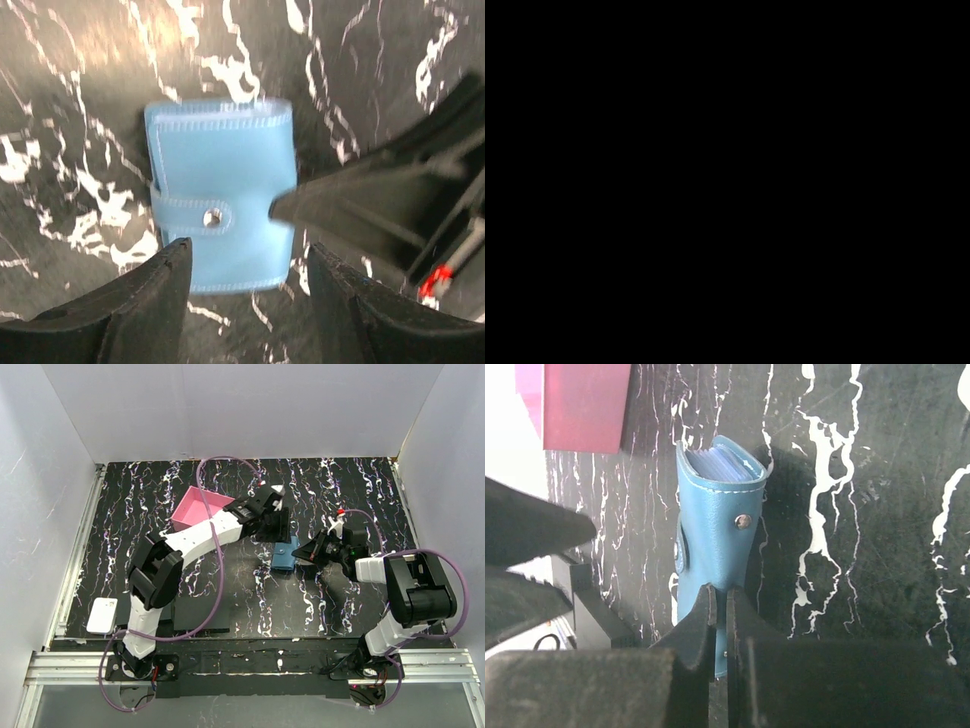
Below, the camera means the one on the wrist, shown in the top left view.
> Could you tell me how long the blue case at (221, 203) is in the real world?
~107 mm
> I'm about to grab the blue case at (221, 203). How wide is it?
~72 mm
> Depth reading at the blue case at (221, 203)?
~189 mm
